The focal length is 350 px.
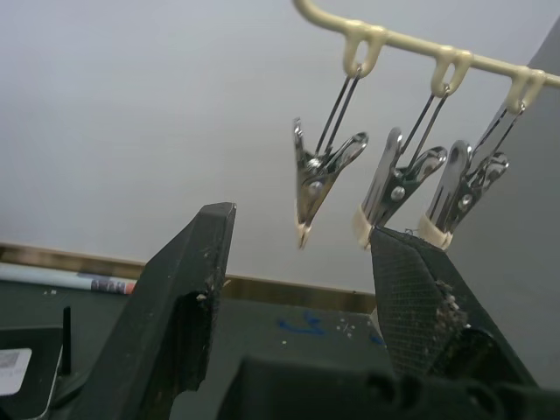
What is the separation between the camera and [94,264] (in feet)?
2.658

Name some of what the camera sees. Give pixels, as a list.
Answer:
- clips (318,178)

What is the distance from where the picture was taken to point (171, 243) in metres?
0.078

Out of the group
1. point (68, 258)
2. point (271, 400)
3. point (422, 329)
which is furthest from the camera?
point (68, 258)

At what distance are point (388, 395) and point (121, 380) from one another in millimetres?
46

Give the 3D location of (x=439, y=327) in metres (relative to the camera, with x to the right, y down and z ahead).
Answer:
(0.032, 0.023, 0.068)

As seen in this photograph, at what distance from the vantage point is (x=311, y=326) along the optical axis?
805 millimetres

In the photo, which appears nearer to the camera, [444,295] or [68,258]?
[444,295]

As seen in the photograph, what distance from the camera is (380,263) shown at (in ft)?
0.326

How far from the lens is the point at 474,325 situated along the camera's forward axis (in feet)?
0.208

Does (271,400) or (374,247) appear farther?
(374,247)

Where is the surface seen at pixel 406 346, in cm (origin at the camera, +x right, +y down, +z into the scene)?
(2.9, 3.1, 7.7)

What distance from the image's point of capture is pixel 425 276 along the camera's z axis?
7.4cm

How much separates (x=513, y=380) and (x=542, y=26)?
0.840 metres

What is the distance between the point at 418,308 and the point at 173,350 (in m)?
0.052

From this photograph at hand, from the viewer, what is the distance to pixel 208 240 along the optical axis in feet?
0.251

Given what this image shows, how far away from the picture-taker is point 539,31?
25.73 inches

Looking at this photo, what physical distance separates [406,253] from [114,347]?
0.067m
